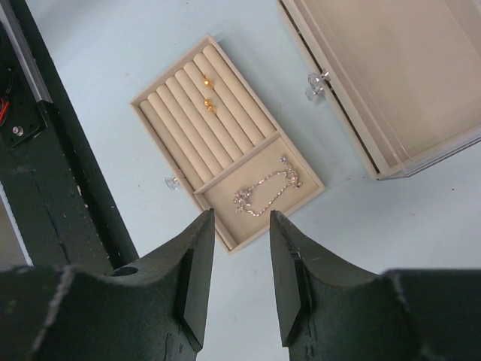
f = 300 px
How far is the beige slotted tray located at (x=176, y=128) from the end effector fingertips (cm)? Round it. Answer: 25
